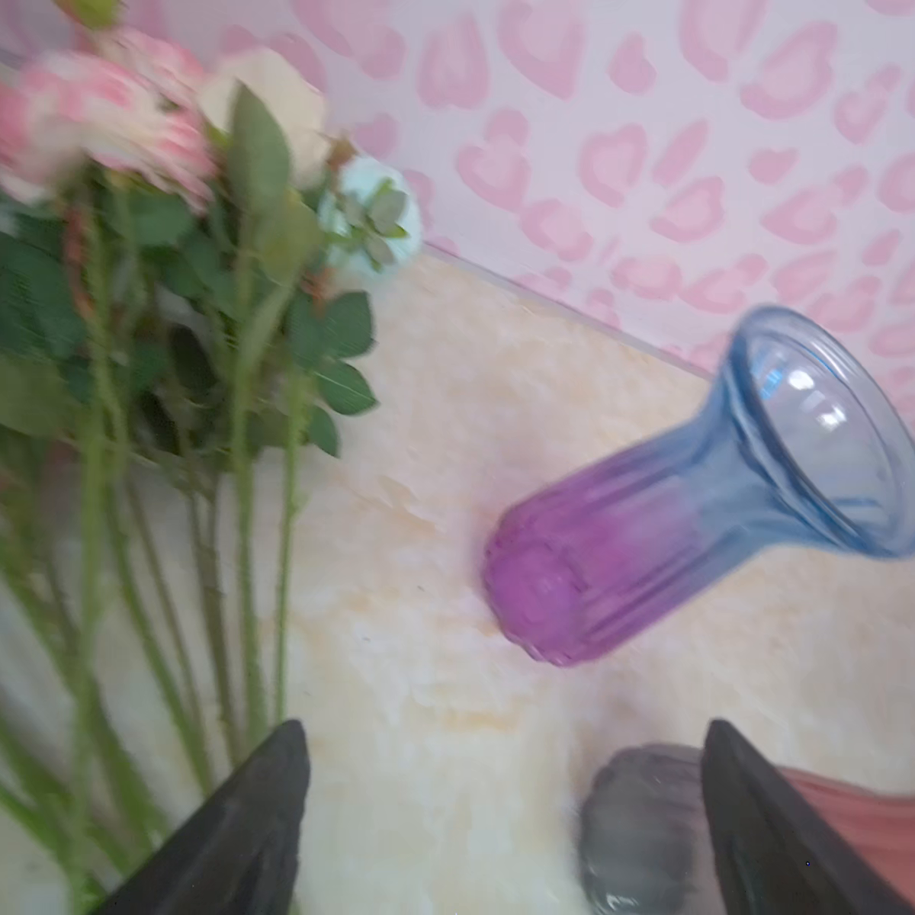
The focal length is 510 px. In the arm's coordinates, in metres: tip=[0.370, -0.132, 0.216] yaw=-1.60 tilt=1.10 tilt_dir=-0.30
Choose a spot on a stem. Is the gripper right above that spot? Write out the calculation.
Stem: pixel (197, 719)
Spot straight below the gripper: (305, 781)
Gap right in the picture ≈ -0.053 m
Gap up in the picture ≈ 0.022 m
Picture right, in the arm's axes = (cos(yaw), sin(yaw)) = (cos(-1.60), sin(-1.60)) = (-0.029, -1.000)
Picture up, in the arm's axes = (-sin(yaw), cos(yaw)) = (1.000, -0.029)
Move = gap right × picture right + gap up × picture up = -0.053 × (-0.029, -1.000) + 0.022 × (1.000, -0.029) = (0.024, 0.052) m
Target = tip + move = (0.370, -0.132) + (0.024, 0.052) = (0.394, -0.080) m
Length of the move = √(0.024² + 0.052²) = 0.057 m
Lined up (within 0.02 m)? 0.057 ≥ 0.02, so no
